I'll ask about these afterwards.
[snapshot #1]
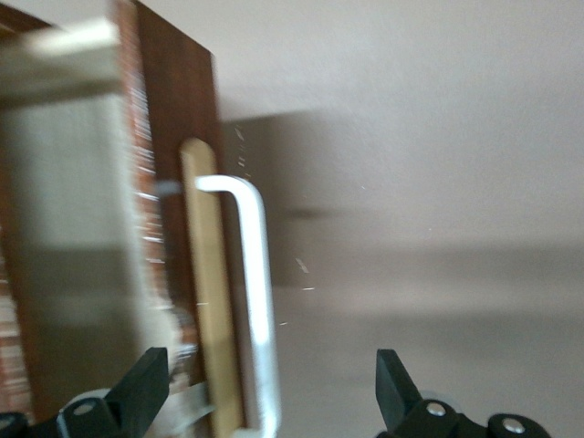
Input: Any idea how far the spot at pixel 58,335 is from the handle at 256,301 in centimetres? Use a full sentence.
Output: The spot at pixel 58,335 and the handle at 256,301 are 12.9 cm apart.
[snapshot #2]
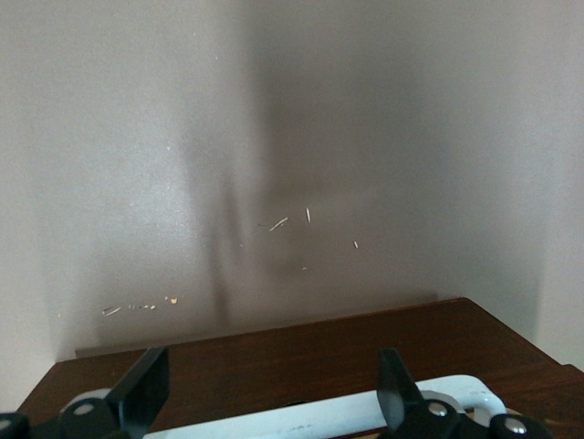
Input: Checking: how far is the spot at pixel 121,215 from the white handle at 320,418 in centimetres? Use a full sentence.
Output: The Euclidean distance from the spot at pixel 121,215 to the white handle at 320,418 measures 19.8 cm.
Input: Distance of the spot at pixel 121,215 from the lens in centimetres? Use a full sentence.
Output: From the lens, the spot at pixel 121,215 is about 25.5 cm away.
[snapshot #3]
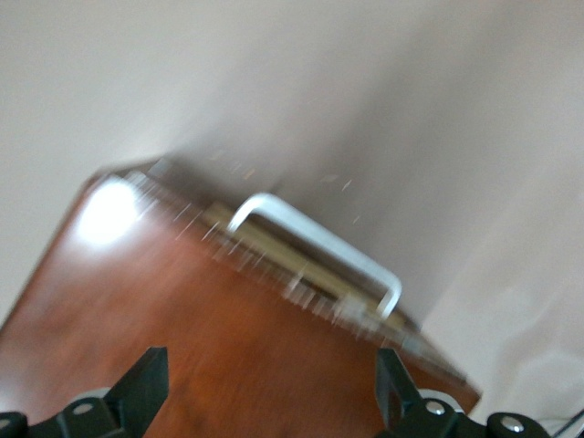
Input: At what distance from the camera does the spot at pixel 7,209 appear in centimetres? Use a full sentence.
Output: In camera coordinates, the spot at pixel 7,209 has a depth of 39.4 cm.
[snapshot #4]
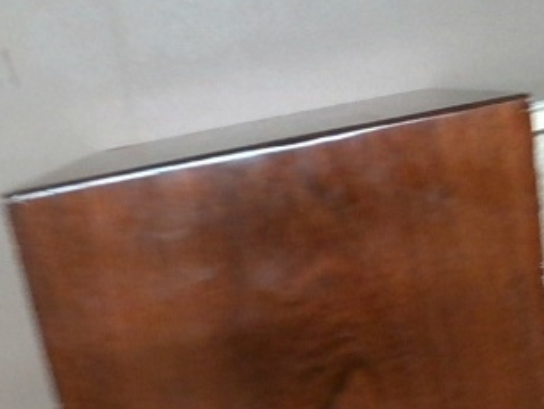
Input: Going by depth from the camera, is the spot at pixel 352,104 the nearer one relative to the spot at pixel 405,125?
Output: No.
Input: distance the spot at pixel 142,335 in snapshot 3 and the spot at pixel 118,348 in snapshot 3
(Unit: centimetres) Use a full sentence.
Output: The Euclidean distance from the spot at pixel 142,335 in snapshot 3 to the spot at pixel 118,348 in snapshot 3 measures 1.8 cm.
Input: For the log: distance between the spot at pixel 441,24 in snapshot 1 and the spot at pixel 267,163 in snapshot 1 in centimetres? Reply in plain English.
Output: Straight-line distance, the spot at pixel 441,24 in snapshot 1 to the spot at pixel 267,163 in snapshot 1: 18.9 cm.
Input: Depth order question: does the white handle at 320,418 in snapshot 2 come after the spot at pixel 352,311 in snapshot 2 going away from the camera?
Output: No.
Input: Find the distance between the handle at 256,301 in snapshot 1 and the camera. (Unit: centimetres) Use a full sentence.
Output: The estimated depth of the handle at 256,301 in snapshot 1 from the camera is 19.8 cm.
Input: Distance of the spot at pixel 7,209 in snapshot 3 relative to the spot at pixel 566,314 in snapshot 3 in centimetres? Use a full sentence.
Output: distance from the spot at pixel 566,314 in snapshot 3 to the spot at pixel 7,209 in snapshot 3 is roughly 79.6 cm
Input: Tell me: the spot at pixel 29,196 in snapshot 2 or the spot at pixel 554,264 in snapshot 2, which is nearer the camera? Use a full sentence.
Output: Between the spot at pixel 554,264 in snapshot 2 and the spot at pixel 29,196 in snapshot 2, the nearer to the camera turns out to be the spot at pixel 29,196 in snapshot 2.
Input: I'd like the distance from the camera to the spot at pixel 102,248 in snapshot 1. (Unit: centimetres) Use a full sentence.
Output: The spot at pixel 102,248 in snapshot 1 sits 21.5 cm from the camera.
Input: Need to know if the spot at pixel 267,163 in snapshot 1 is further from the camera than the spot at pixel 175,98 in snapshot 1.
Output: Yes.
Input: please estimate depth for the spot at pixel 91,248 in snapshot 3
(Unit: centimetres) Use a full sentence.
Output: In camera coordinates, the spot at pixel 91,248 in snapshot 3 has a depth of 21.5 cm.
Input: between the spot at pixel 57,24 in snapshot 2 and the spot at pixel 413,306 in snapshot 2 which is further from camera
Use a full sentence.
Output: Comparing the spot at pixel 57,24 in snapshot 2 with the spot at pixel 413,306 in snapshot 2, the object at greater depth is the spot at pixel 413,306 in snapshot 2.
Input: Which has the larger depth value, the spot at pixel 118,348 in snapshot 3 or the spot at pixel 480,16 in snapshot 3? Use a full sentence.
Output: Comparing the spot at pixel 480,16 in snapshot 3 and the spot at pixel 118,348 in snapshot 3, the more distant object is the spot at pixel 480,16 in snapshot 3.
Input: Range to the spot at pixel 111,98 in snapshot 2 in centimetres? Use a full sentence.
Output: From the look of it, the spot at pixel 111,98 in snapshot 2 is 23.5 cm from the camera.
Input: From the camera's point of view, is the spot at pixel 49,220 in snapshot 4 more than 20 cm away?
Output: Yes.
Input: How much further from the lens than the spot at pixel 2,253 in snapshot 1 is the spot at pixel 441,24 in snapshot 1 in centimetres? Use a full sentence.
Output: Along the optical axis, the spot at pixel 441,24 in snapshot 1 is offset behind the spot at pixel 2,253 in snapshot 1 by 8.2 cm.
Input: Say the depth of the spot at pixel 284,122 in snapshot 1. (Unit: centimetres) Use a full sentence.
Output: The spot at pixel 284,122 in snapshot 1 appears at a camera distance of 33.2 cm.
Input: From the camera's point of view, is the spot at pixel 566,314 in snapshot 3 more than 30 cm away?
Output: Yes.
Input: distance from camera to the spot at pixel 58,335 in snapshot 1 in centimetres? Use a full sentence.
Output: The spot at pixel 58,335 in snapshot 1 sits 21.7 cm from the camera.
